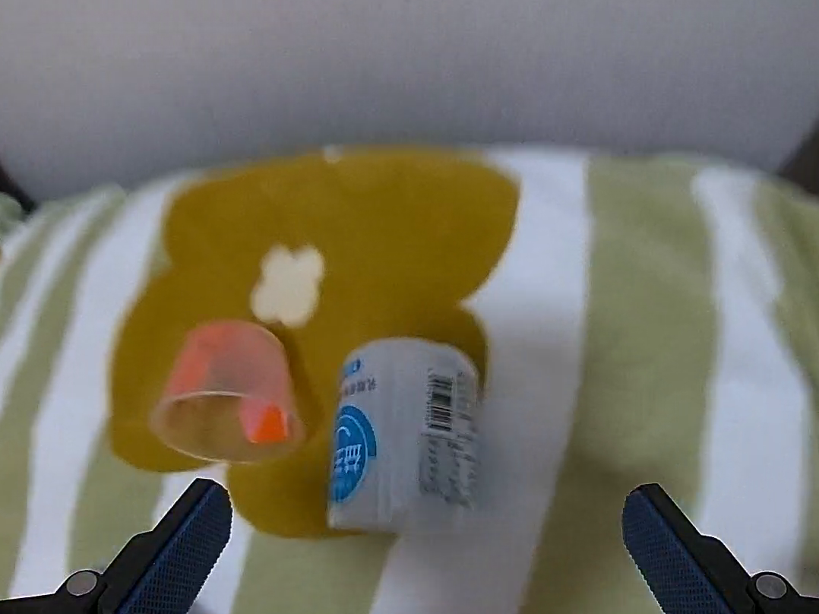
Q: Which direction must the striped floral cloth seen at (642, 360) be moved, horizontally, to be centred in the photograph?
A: left
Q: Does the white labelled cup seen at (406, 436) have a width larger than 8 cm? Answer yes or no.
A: No
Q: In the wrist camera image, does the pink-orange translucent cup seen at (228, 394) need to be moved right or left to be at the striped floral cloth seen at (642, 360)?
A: right
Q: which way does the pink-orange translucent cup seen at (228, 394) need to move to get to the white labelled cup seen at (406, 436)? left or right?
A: right
